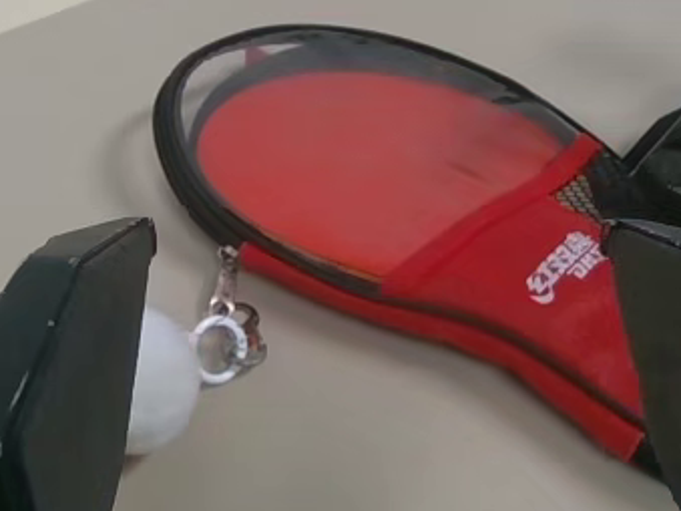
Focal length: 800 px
Estimate the distance between the camera and the point at x=426, y=61.
Options: 25.6 inches | 14.6 inches
=> 14.6 inches
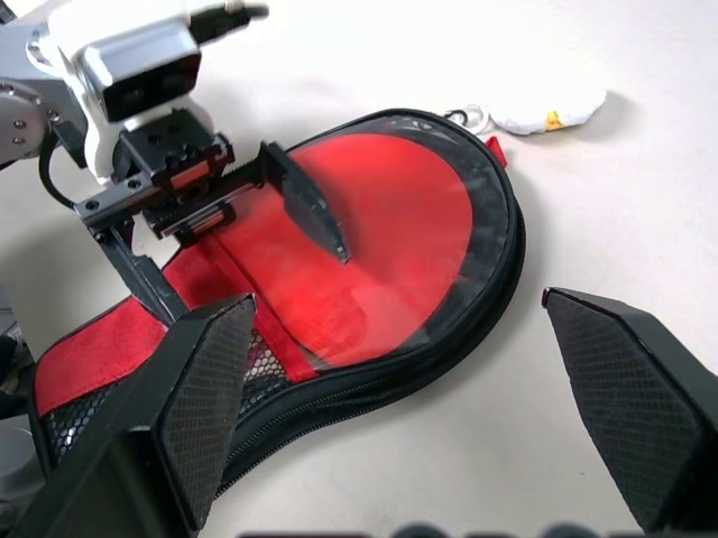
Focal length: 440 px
Estimate the distance between the camera and the point at x=675, y=406.
Options: 2.4 inches | 1.5 inches
=> 2.4 inches
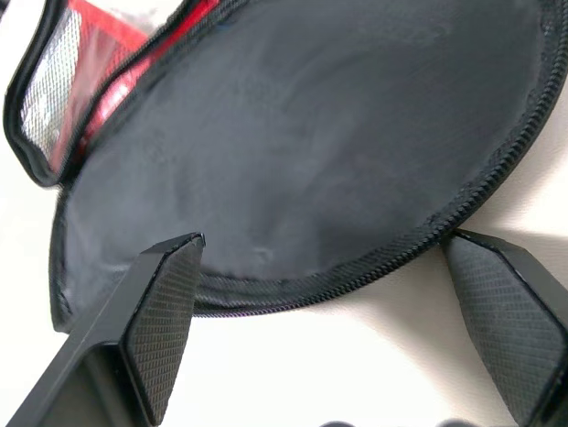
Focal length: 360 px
Estimate the distance between the camera and the point at x=341, y=197.
Options: 4.4 inches | 12.3 inches | 7.4 inches | 2.6 inches
=> 4.4 inches
